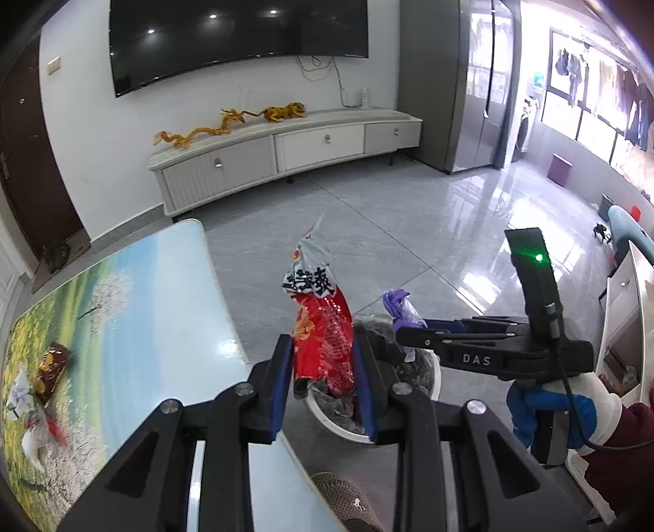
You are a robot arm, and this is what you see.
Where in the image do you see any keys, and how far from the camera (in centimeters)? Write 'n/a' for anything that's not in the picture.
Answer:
n/a
Do you have the table in sight?
Answer:
Yes.
